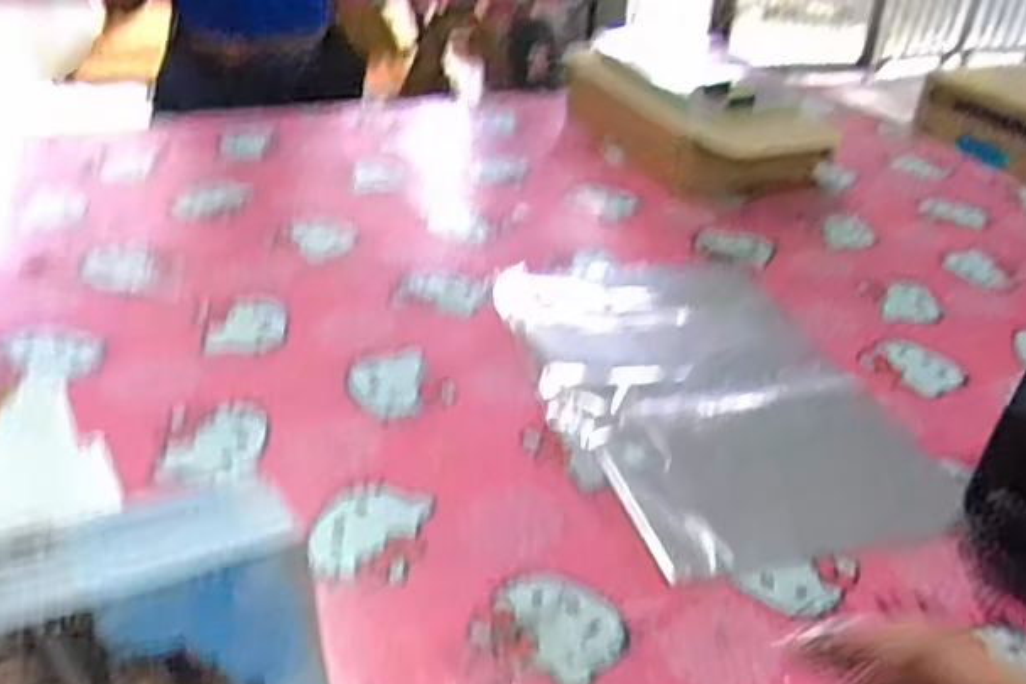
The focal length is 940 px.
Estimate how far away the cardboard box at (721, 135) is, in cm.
117.8
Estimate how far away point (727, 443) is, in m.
0.74
